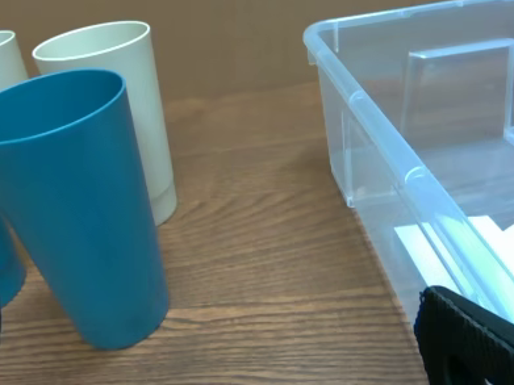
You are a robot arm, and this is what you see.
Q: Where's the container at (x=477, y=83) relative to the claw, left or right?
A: Right
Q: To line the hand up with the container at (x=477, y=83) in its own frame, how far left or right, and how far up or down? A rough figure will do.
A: 25 centimeters to the right, 5 centimeters down
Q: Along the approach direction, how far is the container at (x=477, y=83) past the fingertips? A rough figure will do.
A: 32 centimeters
